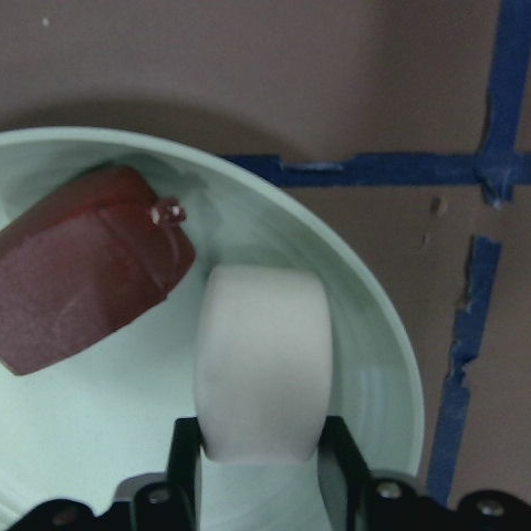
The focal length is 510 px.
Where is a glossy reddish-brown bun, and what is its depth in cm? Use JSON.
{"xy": [71, 283], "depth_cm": 12.4}
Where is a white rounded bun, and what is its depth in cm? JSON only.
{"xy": [262, 343], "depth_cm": 13.3}
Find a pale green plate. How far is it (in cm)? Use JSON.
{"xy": [386, 372], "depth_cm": 15.6}
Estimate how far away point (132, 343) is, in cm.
17.9
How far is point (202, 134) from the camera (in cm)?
15.2
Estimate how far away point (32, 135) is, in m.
0.128
